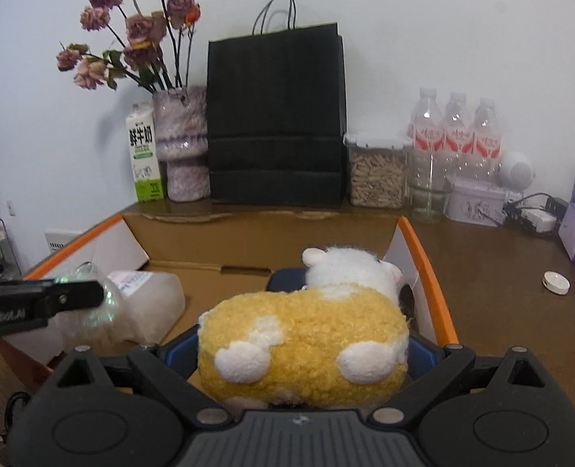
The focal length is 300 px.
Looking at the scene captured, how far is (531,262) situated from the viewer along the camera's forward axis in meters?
0.313

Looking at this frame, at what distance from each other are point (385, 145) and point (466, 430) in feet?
1.552

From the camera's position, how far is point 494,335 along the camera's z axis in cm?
20.9

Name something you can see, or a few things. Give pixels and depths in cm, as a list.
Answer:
- plush toy [305, 337]: 9.1 cm
- black paper bag [277, 119]: 49.3 cm

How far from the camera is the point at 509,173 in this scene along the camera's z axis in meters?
0.451

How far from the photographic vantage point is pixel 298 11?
19.33 inches

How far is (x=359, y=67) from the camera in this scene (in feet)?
1.680

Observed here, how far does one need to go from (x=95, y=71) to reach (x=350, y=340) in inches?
24.97

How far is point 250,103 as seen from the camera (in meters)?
0.497

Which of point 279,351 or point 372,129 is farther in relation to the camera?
point 372,129

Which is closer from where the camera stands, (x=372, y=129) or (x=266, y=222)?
(x=266, y=222)

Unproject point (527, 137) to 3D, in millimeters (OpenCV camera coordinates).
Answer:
(493, -215, 454)

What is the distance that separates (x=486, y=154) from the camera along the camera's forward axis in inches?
18.19

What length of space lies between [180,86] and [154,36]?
0.122m

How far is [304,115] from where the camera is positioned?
0.478 meters

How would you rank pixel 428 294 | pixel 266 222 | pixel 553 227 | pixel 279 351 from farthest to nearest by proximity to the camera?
pixel 553 227 > pixel 266 222 > pixel 428 294 > pixel 279 351

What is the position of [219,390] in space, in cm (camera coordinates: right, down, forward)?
(-2.3, 5.1, 8.8)

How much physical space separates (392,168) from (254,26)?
417mm
